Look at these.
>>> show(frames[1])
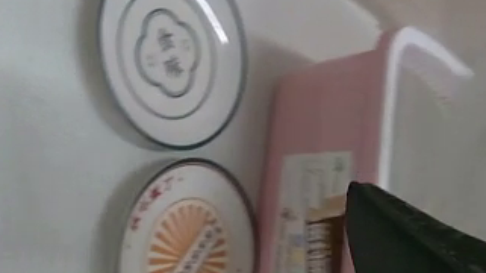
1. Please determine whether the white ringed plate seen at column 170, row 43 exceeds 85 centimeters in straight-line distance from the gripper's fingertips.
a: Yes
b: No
b
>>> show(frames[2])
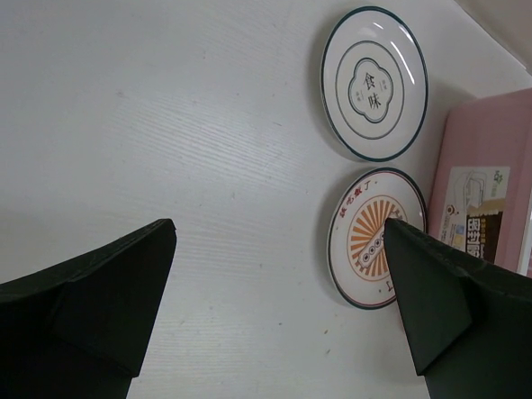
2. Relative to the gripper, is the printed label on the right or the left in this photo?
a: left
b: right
b
